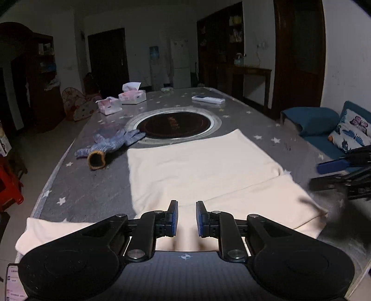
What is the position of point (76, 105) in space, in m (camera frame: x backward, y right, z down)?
(-3.009, -2.371, -1.244)

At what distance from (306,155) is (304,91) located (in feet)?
6.82

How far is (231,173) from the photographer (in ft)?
1.00

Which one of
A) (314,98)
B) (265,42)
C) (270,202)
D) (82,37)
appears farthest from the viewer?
(82,37)

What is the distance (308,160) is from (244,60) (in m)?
2.86

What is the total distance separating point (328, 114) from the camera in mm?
1066

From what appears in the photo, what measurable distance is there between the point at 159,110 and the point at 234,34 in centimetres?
326.5

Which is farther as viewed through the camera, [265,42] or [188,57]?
[188,57]

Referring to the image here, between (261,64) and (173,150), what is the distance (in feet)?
8.83

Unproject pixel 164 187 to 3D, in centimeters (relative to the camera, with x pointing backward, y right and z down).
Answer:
(-27.7, -3.6, 4.0)

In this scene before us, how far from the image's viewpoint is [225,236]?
7.5cm

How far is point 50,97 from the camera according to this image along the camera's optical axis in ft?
8.66

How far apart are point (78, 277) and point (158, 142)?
40.6cm

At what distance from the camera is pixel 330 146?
3.194ft

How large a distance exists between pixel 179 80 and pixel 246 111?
13.659 ft

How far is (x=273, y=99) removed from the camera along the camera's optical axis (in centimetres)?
224.3

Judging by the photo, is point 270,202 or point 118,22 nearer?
point 270,202

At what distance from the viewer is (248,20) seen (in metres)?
2.04

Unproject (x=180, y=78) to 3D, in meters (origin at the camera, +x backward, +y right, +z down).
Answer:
(-4.210, -0.187, -2.258)

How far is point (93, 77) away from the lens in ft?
11.69

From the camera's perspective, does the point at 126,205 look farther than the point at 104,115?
No

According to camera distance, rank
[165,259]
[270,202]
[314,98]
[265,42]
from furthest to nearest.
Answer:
[265,42] → [314,98] → [270,202] → [165,259]
